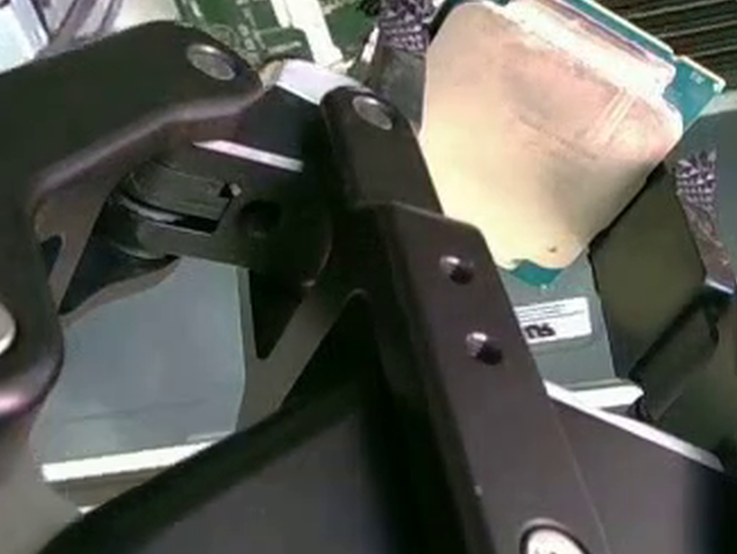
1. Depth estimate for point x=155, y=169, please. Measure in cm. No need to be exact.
~10 centimetres
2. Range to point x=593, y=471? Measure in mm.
~82 millimetres
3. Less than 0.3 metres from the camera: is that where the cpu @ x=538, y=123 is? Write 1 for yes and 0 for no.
1
